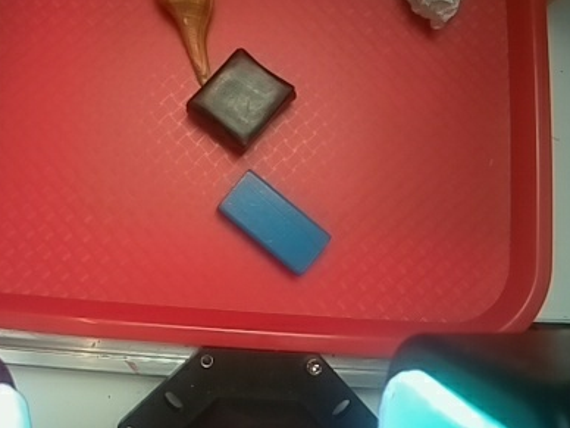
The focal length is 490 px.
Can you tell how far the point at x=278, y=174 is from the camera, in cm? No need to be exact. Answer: 29 cm
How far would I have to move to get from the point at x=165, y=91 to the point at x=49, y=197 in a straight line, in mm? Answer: 95 mm
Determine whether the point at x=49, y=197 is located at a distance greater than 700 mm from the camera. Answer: no
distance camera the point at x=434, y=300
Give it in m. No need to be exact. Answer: 0.30 m
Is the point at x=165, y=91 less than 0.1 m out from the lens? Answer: no
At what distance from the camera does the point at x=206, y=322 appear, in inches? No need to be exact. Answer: 11 in
